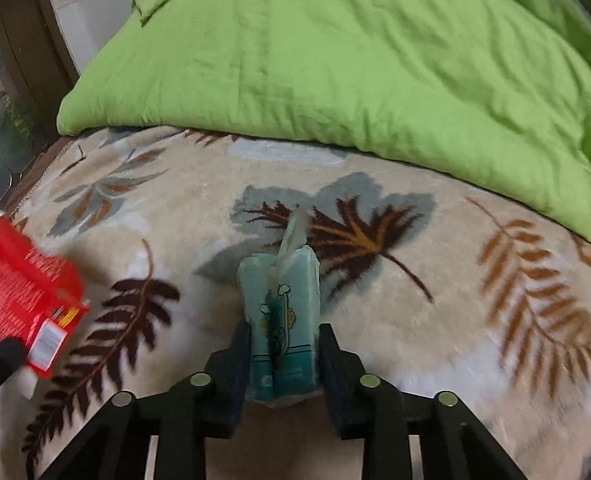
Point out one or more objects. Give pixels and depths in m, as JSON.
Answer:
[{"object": "teal tissue pack", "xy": [281, 291], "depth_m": 0.115}, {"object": "blanket", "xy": [437, 329], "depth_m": 0.131}, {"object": "bed", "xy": [351, 51], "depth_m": 0.213}]

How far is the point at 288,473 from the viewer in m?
0.092

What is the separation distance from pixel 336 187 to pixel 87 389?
0.798 feet

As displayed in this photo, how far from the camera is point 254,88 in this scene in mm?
229

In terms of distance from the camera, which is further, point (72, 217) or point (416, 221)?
point (72, 217)

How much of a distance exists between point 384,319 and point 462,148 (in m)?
0.167

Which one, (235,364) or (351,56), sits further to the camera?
(351,56)

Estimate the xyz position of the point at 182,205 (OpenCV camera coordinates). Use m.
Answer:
(-0.095, -0.031, 0.207)

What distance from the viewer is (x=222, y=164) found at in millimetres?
240

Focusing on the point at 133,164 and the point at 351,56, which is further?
the point at 133,164

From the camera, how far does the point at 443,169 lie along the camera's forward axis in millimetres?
203

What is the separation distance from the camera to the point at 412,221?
7.10 inches

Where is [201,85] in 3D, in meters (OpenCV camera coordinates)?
(-0.100, -0.174, 0.243)

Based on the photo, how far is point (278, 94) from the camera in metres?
0.223

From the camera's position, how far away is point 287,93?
219mm

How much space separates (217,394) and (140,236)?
0.536 ft

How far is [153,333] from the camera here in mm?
141

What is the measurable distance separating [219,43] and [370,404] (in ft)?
1.095
